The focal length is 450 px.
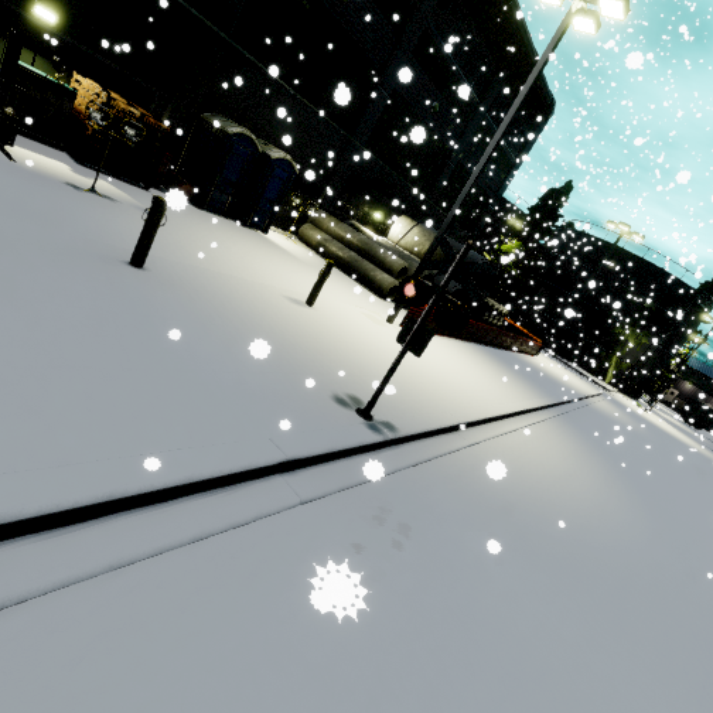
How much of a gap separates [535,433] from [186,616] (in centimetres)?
1131

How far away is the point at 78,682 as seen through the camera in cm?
241

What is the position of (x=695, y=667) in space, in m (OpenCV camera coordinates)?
(4.42, 4.05, 5.72)

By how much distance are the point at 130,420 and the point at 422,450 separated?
4496 mm

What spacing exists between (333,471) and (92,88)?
1260 cm

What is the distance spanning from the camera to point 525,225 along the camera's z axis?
48.9 m

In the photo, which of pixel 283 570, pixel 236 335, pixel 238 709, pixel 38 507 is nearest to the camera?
pixel 238 709

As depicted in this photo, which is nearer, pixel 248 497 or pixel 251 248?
pixel 248 497

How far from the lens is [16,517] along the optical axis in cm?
273

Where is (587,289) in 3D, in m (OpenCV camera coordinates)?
(23.97, -6.92, 46.18)

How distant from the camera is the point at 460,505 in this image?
636cm

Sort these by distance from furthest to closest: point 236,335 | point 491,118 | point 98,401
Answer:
point 491,118, point 236,335, point 98,401

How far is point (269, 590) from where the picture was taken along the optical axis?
3510 mm

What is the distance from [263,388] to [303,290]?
7.22m

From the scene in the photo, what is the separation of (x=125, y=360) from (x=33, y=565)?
2.45m

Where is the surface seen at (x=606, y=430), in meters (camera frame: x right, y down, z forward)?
(11.11, 3.30, 19.73)

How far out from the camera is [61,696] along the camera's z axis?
7.62 ft

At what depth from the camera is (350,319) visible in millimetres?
11898

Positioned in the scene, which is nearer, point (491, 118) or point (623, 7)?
point (623, 7)

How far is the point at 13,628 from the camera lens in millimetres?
2471

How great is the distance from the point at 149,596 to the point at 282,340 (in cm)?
516

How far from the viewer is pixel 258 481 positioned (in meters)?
4.46

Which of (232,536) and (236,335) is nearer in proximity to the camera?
(232,536)
